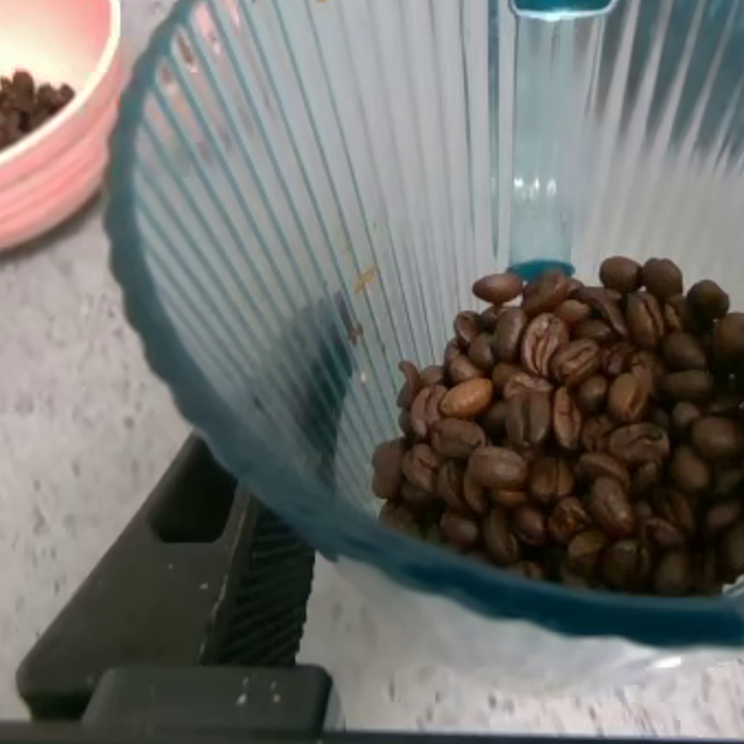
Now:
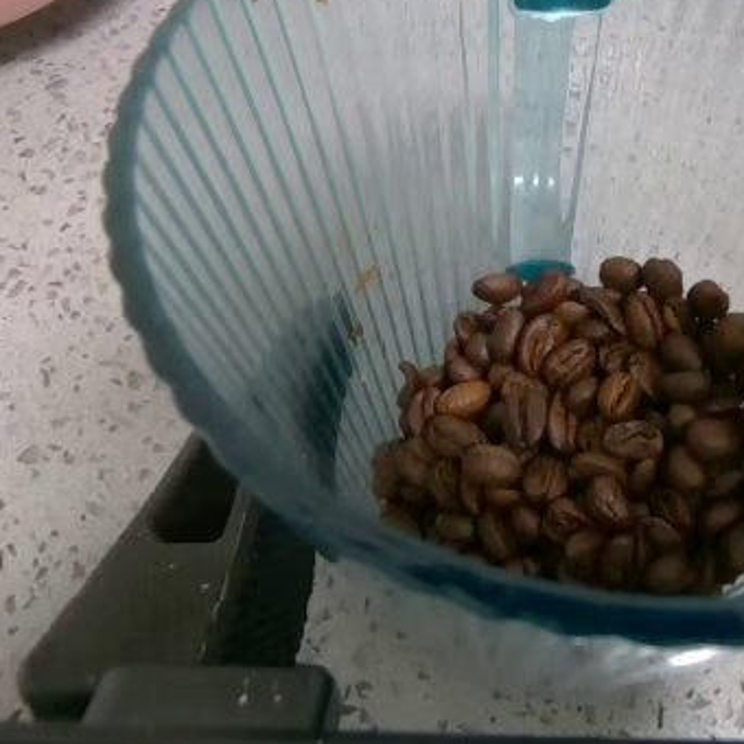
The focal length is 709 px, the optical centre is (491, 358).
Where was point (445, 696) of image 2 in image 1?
[339, 647]
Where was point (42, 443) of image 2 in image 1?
[77, 511]
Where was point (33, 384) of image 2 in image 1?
[68, 474]
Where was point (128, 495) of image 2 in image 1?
hidden
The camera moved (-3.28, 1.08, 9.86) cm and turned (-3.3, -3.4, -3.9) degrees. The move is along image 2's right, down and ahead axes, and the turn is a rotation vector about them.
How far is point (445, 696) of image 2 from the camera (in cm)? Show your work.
Match in image 1: (339, 647)
Lens distortion: small
Without the rotation = (339, 647) rotated by (3.3, 3.4, 3.9) degrees = (368, 588)
Disparity in y = 588 - 696 = -108 px
Pixels from centre = 588 - 358 = 230 px
Depth = (focal length * move down - pixels from centre * move ahead) / disparity = (709 * 1.08 - 230 * 9.86) / (-108) = (765.72 - 2267.8) / (-108) = -1502.08 / (-108) = 13.9 cm
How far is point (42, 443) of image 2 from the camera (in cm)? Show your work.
Match in image 1: (77, 511)
Lens distortion: small
Without the rotation = (77, 511) rotated by (3.3, 3.4, 3.9) degrees = (128, 439)
Disparity in x = 128 - 42 = 86 px
Pixels from centre = 128 - 491 = -363 px
Depth = (focal length * move right - pixels from centre * move ahead) / disparity = (709 * (-3.28) - (-363) * 9.86) / 86 = (-2325.52 - (-3579.18)) / 86 = 1253.66 / 86 = 14.6 cm
